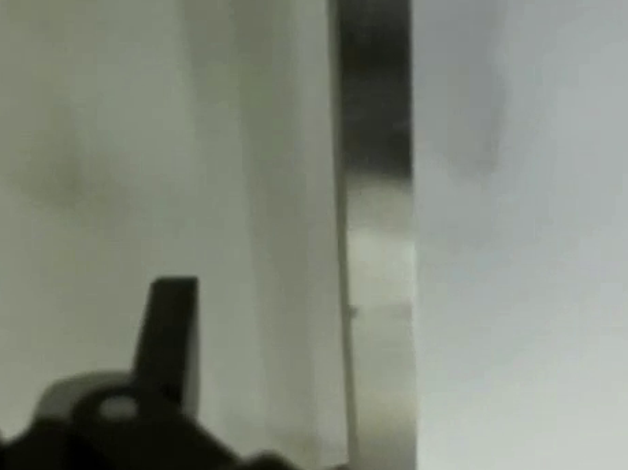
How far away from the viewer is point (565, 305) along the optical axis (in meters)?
0.22

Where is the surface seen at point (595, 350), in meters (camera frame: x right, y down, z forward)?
(0.063, 0.026, 0.229)

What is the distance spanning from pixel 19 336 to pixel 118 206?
3.6 cm

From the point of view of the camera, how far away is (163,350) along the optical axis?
0.13 metres

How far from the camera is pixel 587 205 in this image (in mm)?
212

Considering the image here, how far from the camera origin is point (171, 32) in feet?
0.62

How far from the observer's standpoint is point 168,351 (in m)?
0.13

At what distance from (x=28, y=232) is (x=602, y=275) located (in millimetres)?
122

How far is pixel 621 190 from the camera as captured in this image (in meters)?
0.21

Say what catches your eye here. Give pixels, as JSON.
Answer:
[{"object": "bar handle", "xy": [378, 56]}]

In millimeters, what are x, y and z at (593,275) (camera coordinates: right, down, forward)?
(60, 9, 220)

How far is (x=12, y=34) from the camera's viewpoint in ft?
0.60

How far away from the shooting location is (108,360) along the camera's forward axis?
0.21 m
